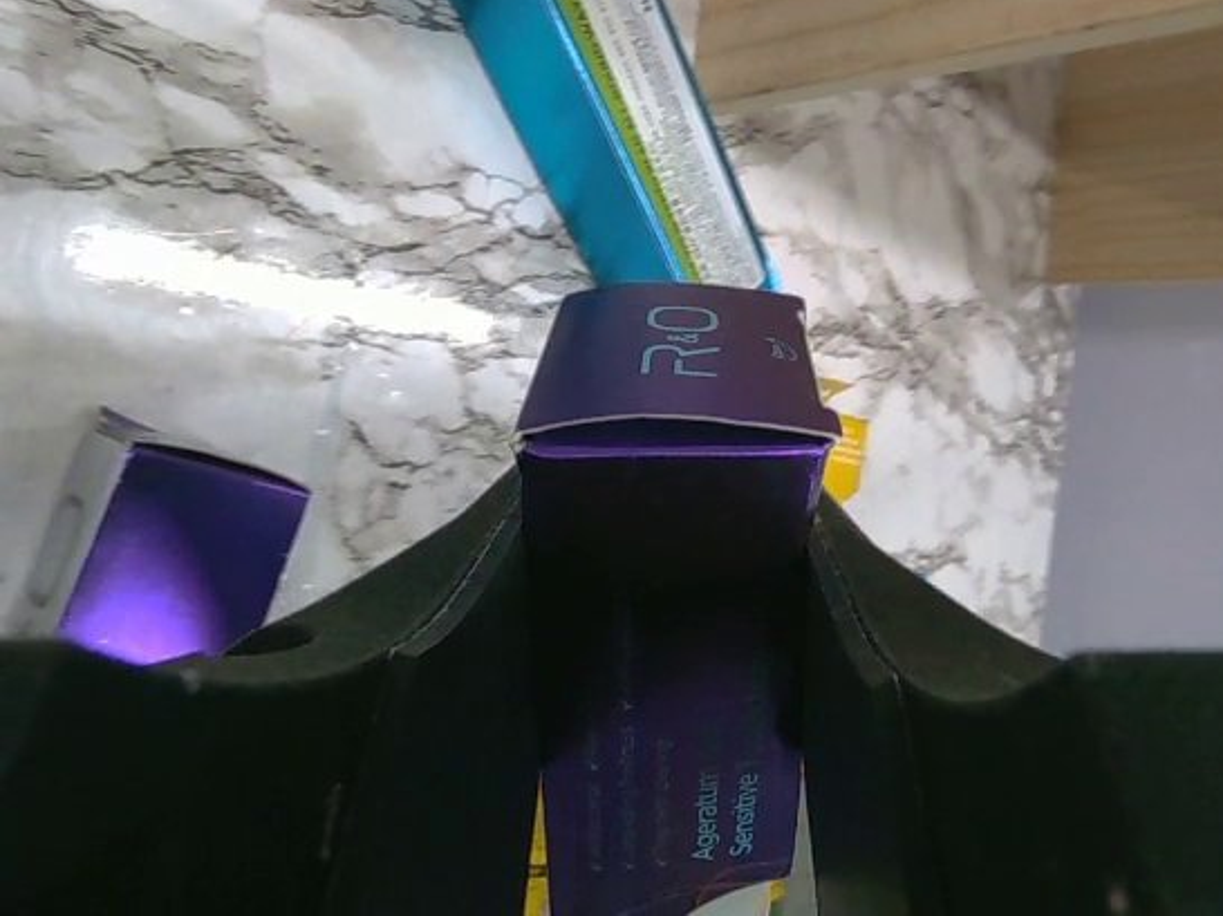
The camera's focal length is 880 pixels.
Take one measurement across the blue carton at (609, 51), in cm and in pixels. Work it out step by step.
Actual size ≈ 6.2 cm
Edge pixels: (503, 97), (673, 24)
Size in the image = √((673 - 503)² + (97 - 24)²) = 185 px
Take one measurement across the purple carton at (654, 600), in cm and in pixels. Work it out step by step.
Actual size ≈ 2.9 cm
Edge pixels: (534, 600), (803, 600)
Size in the image = 803 - 534 = 269 px
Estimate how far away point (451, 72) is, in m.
0.279
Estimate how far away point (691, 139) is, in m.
0.303
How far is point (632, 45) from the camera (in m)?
0.282
